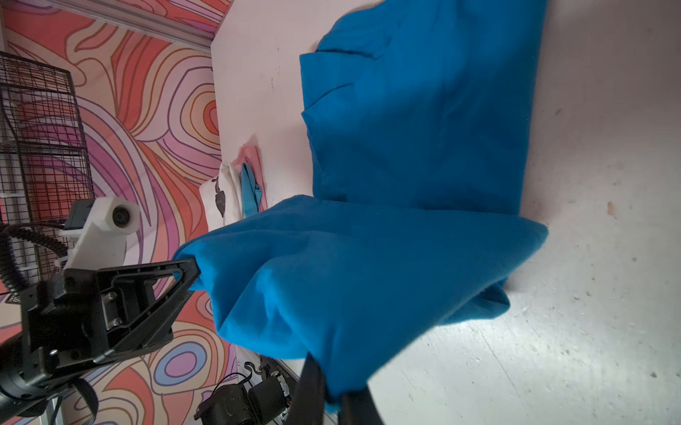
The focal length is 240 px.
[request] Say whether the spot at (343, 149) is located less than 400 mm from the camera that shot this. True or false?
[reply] True
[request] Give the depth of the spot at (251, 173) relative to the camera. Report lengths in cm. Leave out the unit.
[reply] 45.8
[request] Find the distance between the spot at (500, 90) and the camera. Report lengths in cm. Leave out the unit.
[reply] 16.0
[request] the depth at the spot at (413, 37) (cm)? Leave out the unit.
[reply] 19.7
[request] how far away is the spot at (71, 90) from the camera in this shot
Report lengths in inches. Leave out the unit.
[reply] 18.5
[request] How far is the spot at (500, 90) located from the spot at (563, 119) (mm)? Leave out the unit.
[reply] 40
